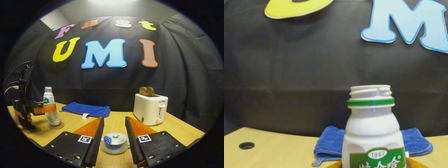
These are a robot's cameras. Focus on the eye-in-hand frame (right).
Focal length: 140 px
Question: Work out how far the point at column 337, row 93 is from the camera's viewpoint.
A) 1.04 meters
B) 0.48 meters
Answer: B

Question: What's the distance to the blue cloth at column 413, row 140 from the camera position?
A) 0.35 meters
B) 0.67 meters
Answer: A

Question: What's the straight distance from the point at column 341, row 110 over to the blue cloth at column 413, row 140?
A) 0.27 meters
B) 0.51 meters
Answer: A

